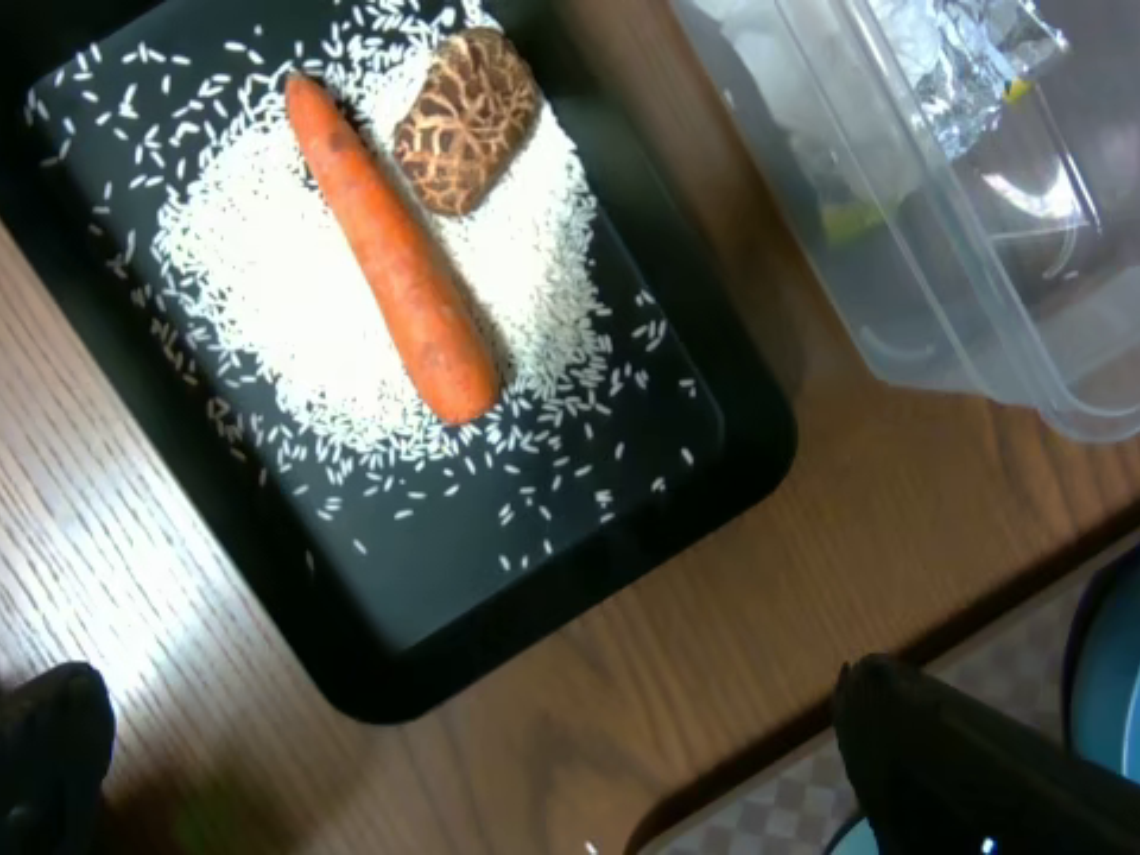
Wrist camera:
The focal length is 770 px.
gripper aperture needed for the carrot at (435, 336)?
25 millimetres.
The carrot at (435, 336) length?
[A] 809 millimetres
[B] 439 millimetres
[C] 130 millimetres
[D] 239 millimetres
[C] 130 millimetres
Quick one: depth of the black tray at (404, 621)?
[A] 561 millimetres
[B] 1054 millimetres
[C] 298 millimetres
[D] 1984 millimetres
[C] 298 millimetres
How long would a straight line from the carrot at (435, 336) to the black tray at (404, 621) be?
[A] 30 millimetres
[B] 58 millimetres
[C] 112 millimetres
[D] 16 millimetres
[C] 112 millimetres
